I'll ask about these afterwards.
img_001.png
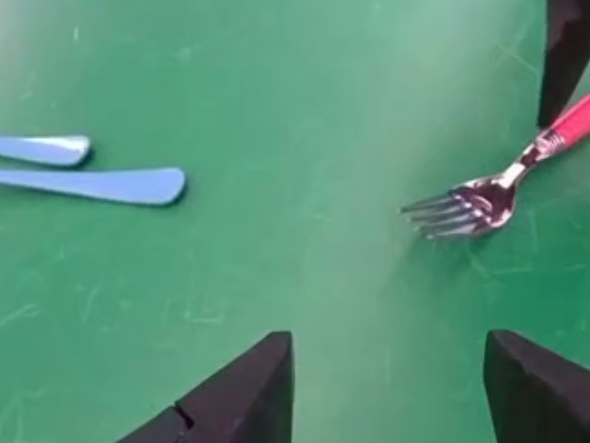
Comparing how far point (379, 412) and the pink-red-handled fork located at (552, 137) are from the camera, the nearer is point (379, 412).
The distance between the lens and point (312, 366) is 209 mm.
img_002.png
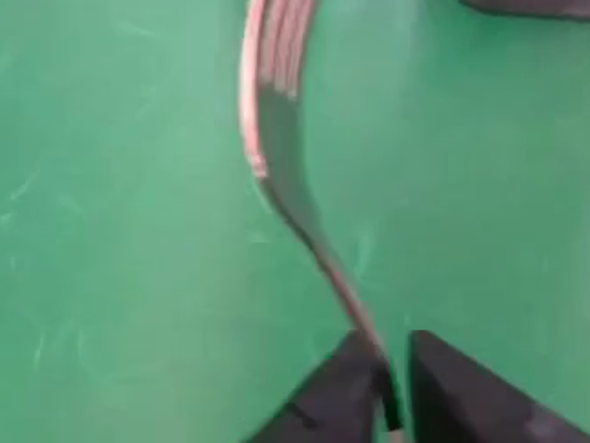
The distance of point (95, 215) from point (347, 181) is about 103 mm.
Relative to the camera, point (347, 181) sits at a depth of 257 mm.
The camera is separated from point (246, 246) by 229 mm.
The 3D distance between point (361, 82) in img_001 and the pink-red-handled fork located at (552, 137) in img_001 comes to 99 mm.
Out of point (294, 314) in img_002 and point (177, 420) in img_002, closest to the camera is point (177, 420) in img_002.
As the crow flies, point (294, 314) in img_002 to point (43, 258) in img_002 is 94 mm.
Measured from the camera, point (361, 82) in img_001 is 305 mm away.
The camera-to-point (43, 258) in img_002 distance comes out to 220 mm.
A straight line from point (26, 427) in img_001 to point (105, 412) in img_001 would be 26 mm long.
